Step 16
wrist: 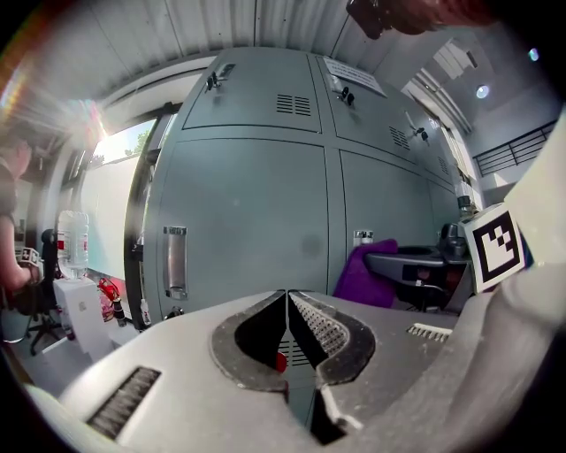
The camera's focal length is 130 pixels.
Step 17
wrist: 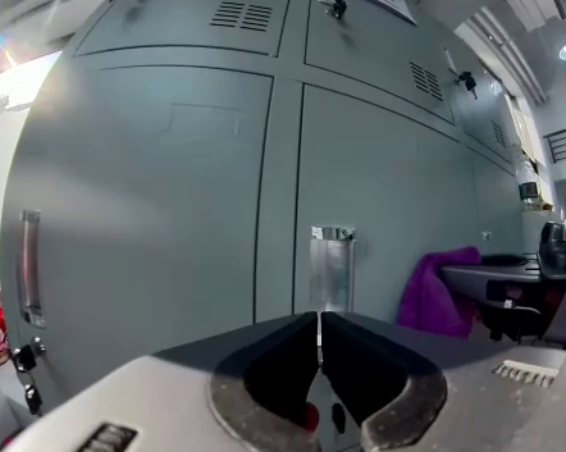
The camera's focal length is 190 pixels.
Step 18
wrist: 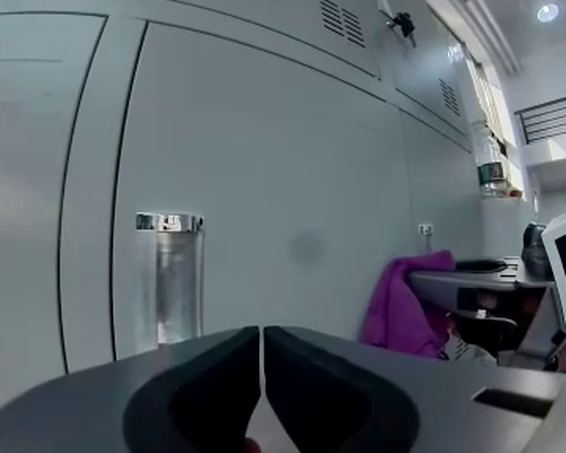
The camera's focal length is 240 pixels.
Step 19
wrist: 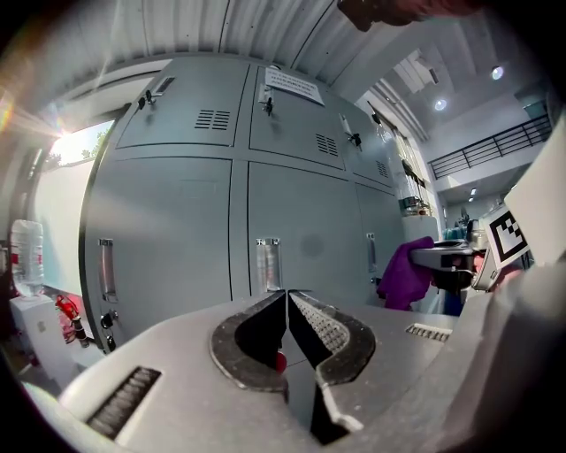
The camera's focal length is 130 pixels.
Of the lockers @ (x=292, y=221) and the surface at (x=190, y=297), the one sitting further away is the lockers @ (x=292, y=221).
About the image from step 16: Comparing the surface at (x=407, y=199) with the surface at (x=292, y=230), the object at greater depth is the surface at (x=407, y=199).
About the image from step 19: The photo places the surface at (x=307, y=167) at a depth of 28.6 cm.
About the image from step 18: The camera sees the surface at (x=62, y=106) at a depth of 10.0 cm.
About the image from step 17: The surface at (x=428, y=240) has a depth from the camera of 18.6 cm.
